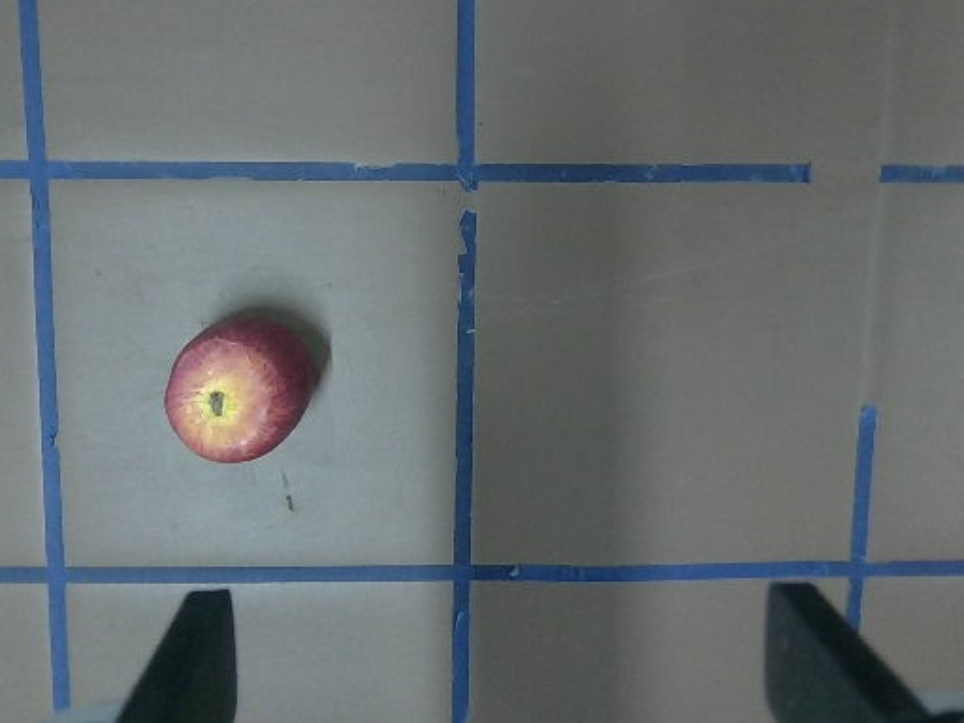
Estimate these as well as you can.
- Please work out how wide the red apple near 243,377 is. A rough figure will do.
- Around 82 mm, I'd say.
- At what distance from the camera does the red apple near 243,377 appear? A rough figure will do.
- I'd estimate 443 mm.
